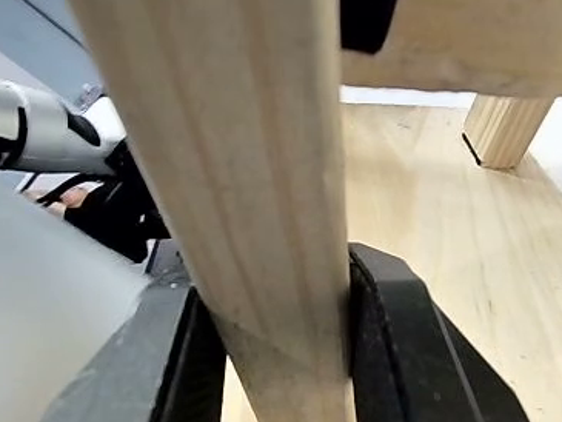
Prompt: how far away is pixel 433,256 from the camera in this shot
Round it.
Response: 8 inches

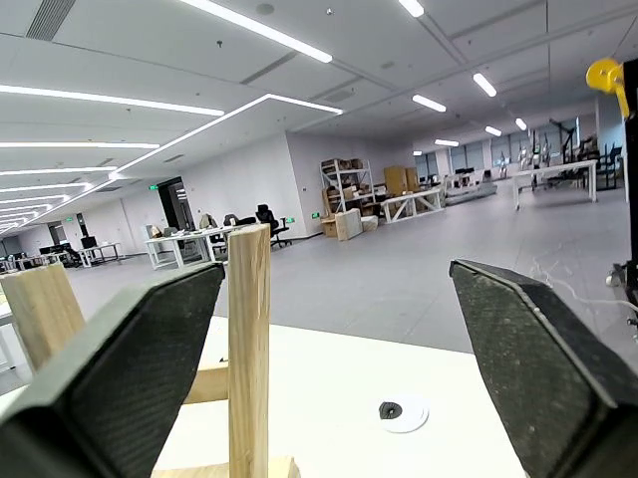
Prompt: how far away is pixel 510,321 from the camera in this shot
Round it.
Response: 3 inches

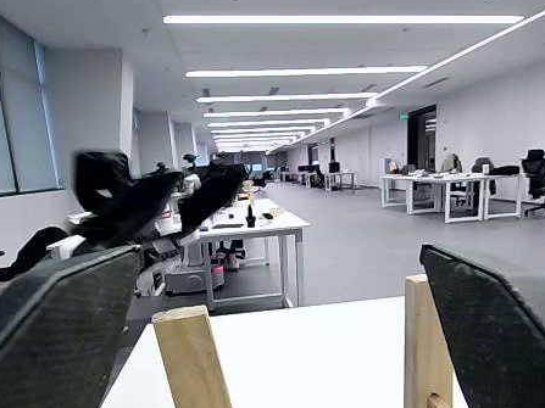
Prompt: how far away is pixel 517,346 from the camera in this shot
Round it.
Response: 2 inches

